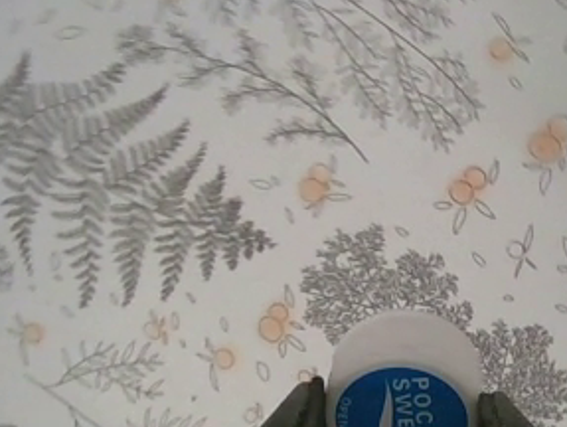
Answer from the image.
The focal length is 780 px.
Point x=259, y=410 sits 32 cm from the camera.
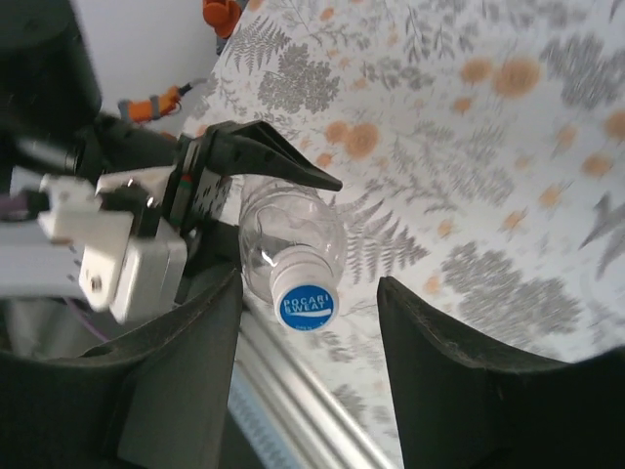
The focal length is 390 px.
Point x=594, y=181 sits 32 cm from the camera.
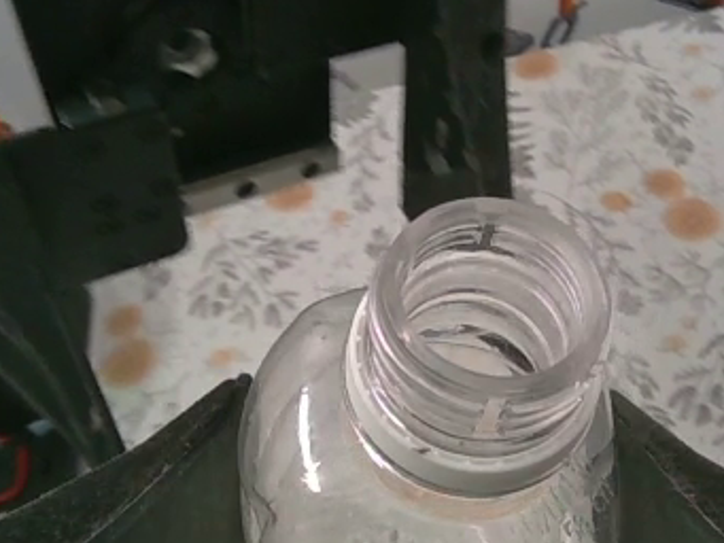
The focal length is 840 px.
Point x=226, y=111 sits 23 cm from the camera.
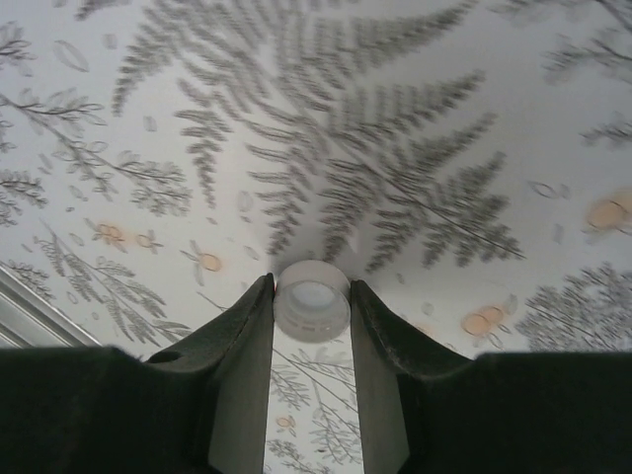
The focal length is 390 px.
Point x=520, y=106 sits 11 cm from the camera.
